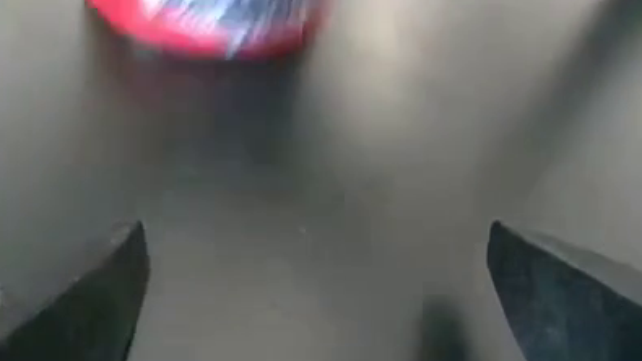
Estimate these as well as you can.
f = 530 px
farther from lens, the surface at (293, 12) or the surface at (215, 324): the surface at (293, 12)
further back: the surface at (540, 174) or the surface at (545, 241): the surface at (540, 174)
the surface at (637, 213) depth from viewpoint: 15.9 cm
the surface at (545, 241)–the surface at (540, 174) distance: 6.7 cm
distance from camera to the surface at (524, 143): 16.7 cm
